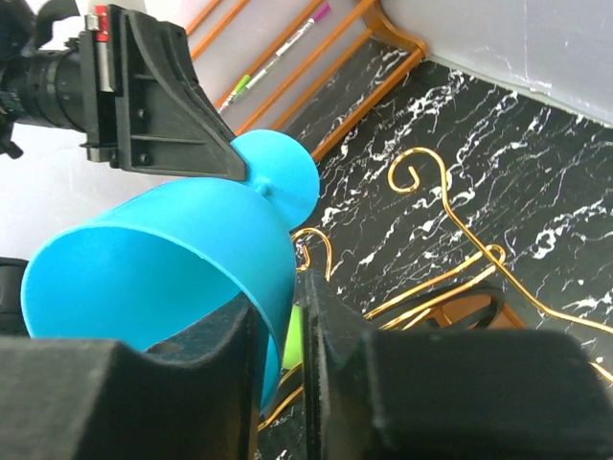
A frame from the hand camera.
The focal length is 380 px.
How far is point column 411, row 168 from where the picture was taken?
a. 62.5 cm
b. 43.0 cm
a

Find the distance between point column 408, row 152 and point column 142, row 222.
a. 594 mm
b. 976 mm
a

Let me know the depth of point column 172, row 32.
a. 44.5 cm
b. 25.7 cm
b

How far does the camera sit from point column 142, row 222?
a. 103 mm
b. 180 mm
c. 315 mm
a

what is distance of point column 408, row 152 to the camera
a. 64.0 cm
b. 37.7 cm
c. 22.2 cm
a

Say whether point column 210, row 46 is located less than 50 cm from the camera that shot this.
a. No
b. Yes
a

